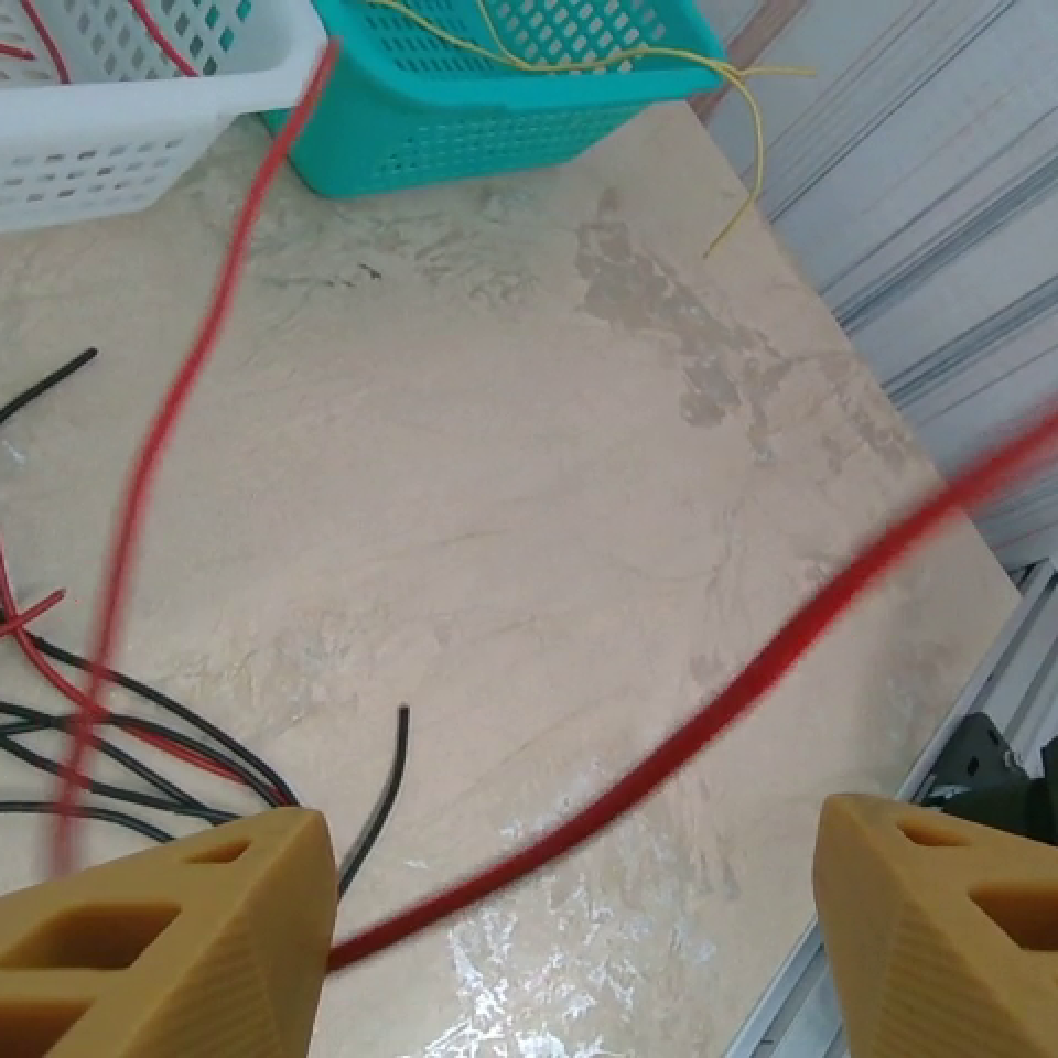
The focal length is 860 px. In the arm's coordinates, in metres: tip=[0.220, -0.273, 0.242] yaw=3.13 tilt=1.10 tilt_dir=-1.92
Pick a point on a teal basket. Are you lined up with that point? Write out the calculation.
Teal basket: at (415, 111)
Where the gripper would land if lowered vertically: (154, 959)
Offset right in the image ≈ 0.009 m
Offset up in the image ≈ 0.297 m
Image right, in the arm's axes = (cos(yaw), sin(yaw)) = (cos(3.13), sin(3.13)) = (-1.000, 0.012)
Image up, in the arm's axes = (-sin(yaw), cos(yaw)) = (-0.012, -1.000)
Move = offset right × image right + offset up × image up = 0.009 × (-1.000, 0.012) + 0.297 × (-0.012, -1.000) = (-0.013, -0.297) m
New position = tip + move = (0.220, -0.273) + (-0.013, -0.297) = (0.207, -0.570) m
Length of the move = √((-0.013)² + (-0.297)²) = 0.297 m
Lined up (within 0.02 m)? 0.297 ≥ 0.02, so no
